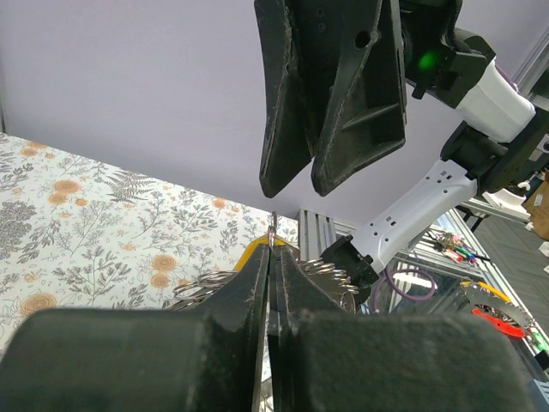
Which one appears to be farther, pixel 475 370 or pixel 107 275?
pixel 107 275

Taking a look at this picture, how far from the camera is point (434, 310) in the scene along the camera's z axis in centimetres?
69.9

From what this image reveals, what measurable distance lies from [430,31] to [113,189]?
24.65 inches

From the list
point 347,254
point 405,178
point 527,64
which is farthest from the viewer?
point 405,178

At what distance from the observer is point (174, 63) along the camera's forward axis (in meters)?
0.670

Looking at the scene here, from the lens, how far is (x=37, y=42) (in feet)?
2.166

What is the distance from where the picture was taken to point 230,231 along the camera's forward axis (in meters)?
0.692

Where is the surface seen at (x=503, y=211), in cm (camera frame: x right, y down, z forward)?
(86.7, 0.4, 125.8)

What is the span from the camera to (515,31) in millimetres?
609

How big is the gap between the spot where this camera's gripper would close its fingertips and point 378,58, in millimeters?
120

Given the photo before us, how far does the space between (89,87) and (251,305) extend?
0.789m

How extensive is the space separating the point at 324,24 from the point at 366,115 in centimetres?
5.7

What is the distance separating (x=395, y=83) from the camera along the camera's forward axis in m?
0.182

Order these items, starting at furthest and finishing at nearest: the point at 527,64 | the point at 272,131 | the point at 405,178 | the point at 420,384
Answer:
the point at 405,178 > the point at 527,64 > the point at 272,131 > the point at 420,384

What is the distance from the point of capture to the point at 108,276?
0.510m

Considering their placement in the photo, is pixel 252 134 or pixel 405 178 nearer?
pixel 252 134

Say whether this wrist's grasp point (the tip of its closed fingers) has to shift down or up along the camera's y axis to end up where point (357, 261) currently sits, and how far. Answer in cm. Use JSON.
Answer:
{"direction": "down", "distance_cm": 5.7}

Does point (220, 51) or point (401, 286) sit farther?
point (401, 286)

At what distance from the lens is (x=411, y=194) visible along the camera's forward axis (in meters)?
0.502

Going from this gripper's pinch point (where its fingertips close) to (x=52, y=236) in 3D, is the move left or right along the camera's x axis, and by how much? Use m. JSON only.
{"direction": "left", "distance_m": 0.360}

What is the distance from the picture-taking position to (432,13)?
26.5cm

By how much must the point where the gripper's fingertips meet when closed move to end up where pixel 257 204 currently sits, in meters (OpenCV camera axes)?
(-0.044, -0.033, 0.690)

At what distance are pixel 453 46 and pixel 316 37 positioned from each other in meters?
0.155

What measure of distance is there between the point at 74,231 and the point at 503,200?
1415 mm

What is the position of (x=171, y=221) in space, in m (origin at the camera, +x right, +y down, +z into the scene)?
(-0.208, 0.022, 0.656)

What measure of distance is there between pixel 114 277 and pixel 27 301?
111 millimetres

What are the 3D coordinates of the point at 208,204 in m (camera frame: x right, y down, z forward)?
(-0.151, -0.013, 0.742)
